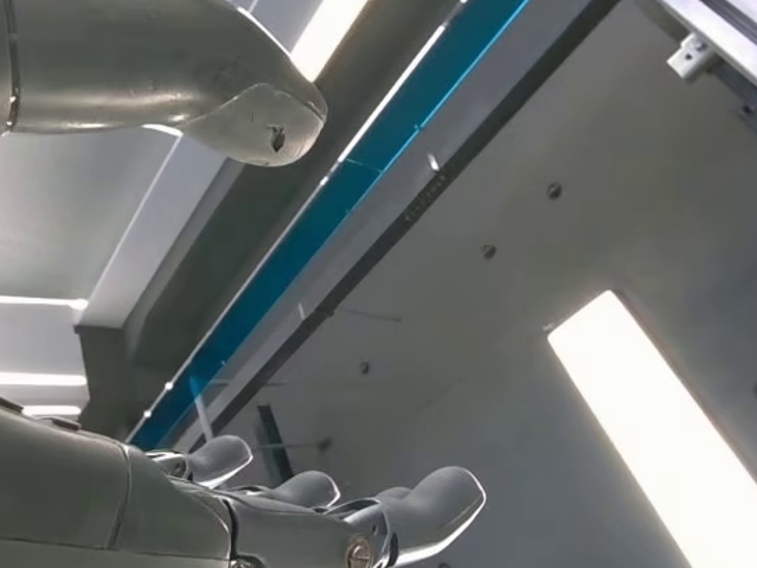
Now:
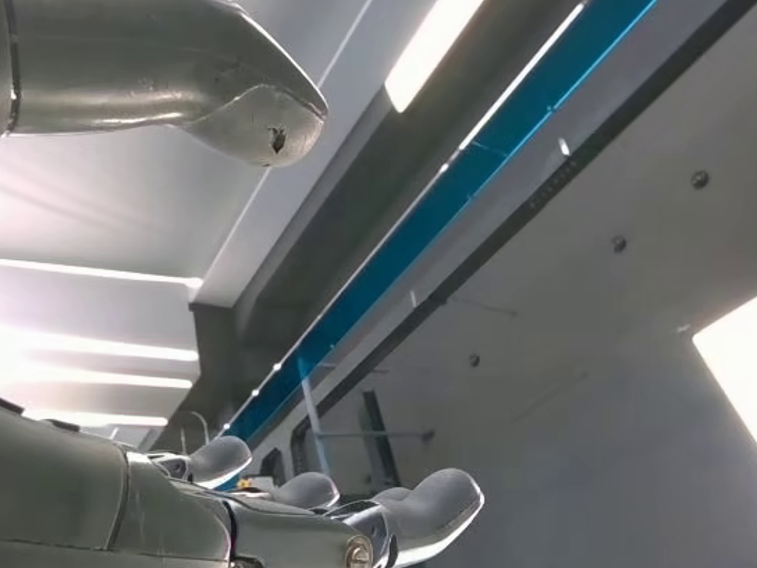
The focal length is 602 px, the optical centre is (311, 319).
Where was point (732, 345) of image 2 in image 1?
[580, 344]
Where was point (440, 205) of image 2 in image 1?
[320, 220]
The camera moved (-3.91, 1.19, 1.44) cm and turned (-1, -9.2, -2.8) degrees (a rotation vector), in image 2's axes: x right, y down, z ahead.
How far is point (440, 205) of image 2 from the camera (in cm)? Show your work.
Match in image 1: (320, 220)
Lens distortion: small
Corrected for the turn = (320, 220) rotated by (1, 9.2, 2.8) degrees = (423, 210)
Shift in x = 423 − 440 = -17 px
Pixels from centre = 423 − 311 = 112 px
Depth = (focal length × move right − pixels from centre × move ahead) / shift = (602 × (-3.91) − 112 × 1.44) / (-17) = (-2353.82 − 161.28) / (-17) = -2515.1 / (-17) = 147.9 cm
